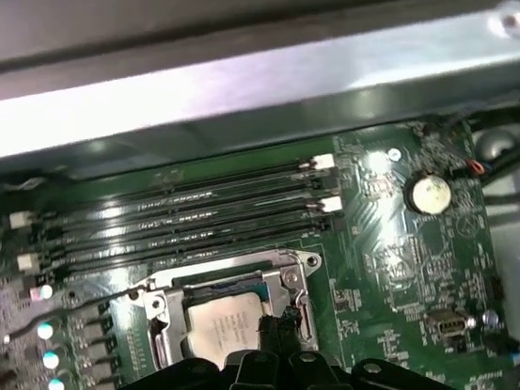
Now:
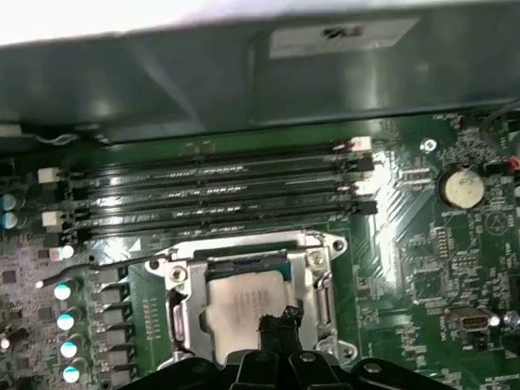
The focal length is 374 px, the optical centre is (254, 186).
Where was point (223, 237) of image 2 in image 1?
[199, 263]
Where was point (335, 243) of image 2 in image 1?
[309, 260]
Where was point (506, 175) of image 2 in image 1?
[471, 178]
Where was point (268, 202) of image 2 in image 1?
[240, 225]
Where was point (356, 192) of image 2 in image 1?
[324, 209]
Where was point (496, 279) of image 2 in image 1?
[472, 280]
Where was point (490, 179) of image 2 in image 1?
[457, 183]
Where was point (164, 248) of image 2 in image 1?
[141, 279]
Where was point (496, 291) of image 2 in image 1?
[472, 292]
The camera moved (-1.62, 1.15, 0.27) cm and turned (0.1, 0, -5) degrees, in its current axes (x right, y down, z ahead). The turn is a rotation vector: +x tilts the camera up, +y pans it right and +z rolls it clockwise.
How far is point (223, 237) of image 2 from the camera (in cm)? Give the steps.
Same point in image 1: (199, 263)
Lens distortion: small
Without the rotation = (199, 263) rotated by (-0.1, 0, 5) degrees = (192, 259)
Disparity in x = 192 - 223 = -31 px
Pixels from centre = 192 - 254 = -62 px
Depth = (focal length * move right - pixels from centre * move ahead) / disparity = (374 * (-1.62) - (-62) * 0.27) / (-31) = (-605.88 - (-16.74)) / (-31) = -589.14 / (-31) = 19.0 cm
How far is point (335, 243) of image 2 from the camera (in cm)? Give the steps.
Same point in image 1: (309, 260)
Lens distortion: small
Without the rotation = (309, 260) rotated by (-0.1, 0, 5) degrees = (302, 265)
Disparity in x = 302 - 335 = -33 px
Pixels from centre = 302 - 254 = 48 px
Depth = (focal length * move right - pixels from centre * move ahead) / disparity = (374 * (-1.62) - 48 * 0.27) / (-33) = (-605.88 - 12.96) / (-33) = -618.84 / (-33) = 18.8 cm
